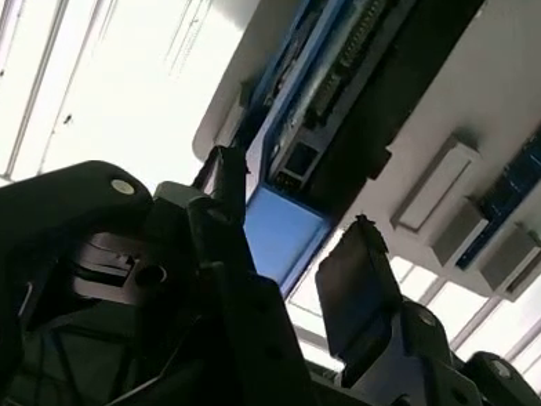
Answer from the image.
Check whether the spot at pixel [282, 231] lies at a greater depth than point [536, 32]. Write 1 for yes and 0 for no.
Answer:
0
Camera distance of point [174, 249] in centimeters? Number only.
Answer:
10.6
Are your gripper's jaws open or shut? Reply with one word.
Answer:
Open
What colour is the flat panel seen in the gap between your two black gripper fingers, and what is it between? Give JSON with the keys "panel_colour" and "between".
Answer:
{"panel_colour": "blue", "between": "the two black gripper fingers"}
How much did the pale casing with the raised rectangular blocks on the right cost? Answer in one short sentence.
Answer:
I can't tell its price from this photo.
